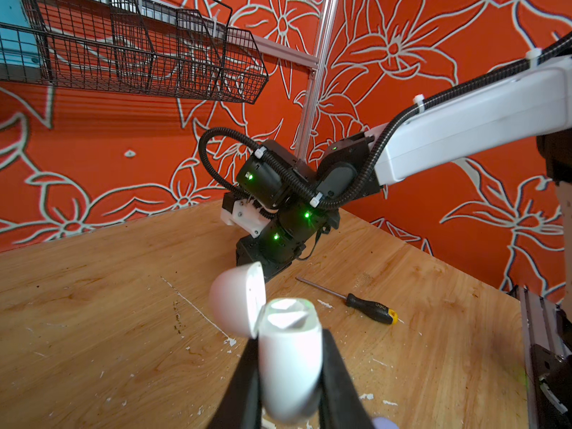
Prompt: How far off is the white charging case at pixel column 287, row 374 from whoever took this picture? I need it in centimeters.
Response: 6.8 centimeters

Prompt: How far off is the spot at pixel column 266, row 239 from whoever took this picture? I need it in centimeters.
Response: 34.5 centimeters

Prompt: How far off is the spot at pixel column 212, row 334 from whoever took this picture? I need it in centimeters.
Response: 35.4 centimeters

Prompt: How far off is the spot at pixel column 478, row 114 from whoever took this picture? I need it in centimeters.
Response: 22.6 centimeters

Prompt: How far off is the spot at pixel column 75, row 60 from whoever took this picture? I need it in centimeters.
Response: 39.4 centimeters

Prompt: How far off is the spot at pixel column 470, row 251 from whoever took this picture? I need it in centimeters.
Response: 66.1 centimeters

